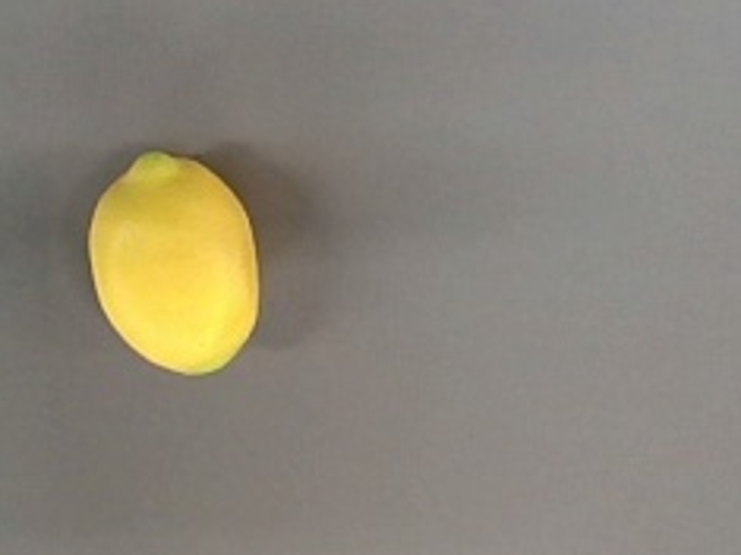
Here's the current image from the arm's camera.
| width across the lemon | 6.5 centimetres |
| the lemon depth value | 46.3 centimetres |
